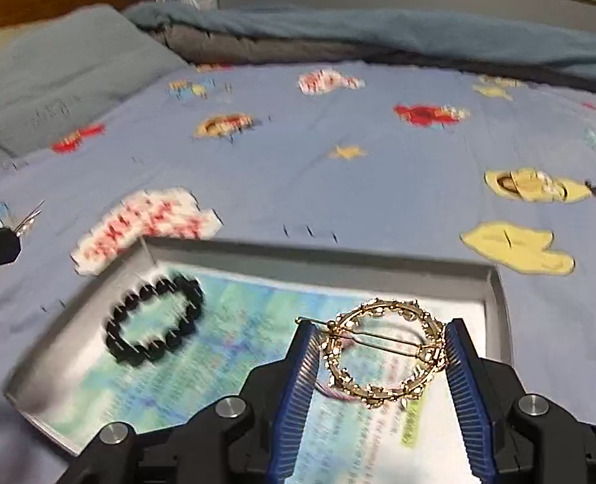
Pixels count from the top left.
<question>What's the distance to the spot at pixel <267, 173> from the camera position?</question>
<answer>about 48.0 cm</answer>
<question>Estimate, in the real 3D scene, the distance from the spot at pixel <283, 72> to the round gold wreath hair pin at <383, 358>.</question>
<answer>about 85.7 cm</answer>
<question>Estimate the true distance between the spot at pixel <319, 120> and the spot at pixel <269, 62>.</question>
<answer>about 52.0 cm</answer>
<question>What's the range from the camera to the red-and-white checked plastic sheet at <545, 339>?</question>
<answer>not found</answer>
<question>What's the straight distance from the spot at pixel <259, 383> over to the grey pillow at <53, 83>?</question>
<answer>about 97.8 cm</answer>
